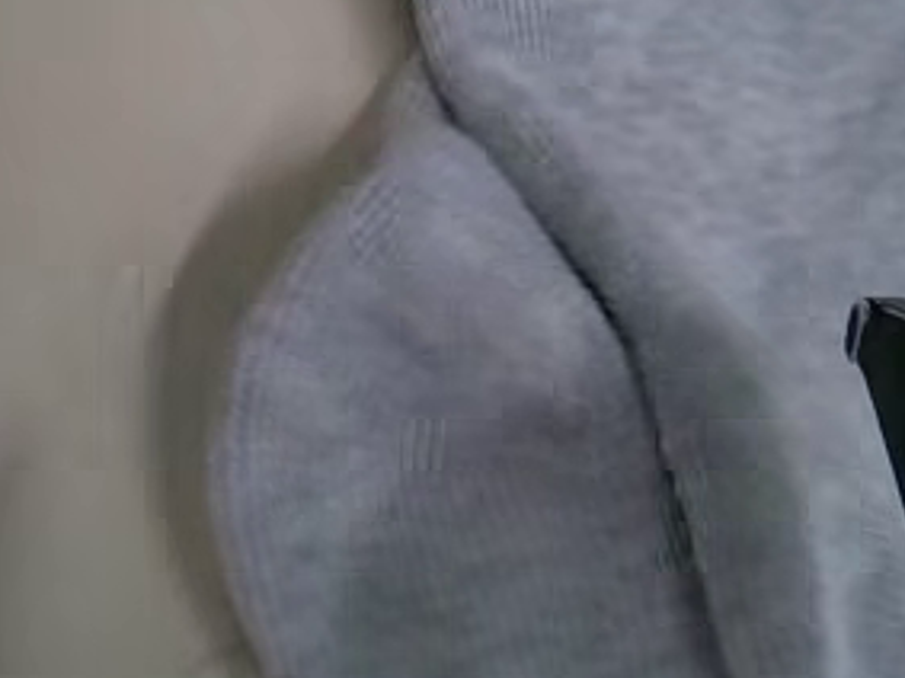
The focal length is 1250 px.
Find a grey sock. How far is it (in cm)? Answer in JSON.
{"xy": [452, 548], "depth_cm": 11.1}
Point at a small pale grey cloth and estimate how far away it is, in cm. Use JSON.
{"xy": [708, 7], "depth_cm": 15.3}
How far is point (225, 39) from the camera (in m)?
0.139
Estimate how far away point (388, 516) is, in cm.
11.1
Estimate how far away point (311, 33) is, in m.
0.143
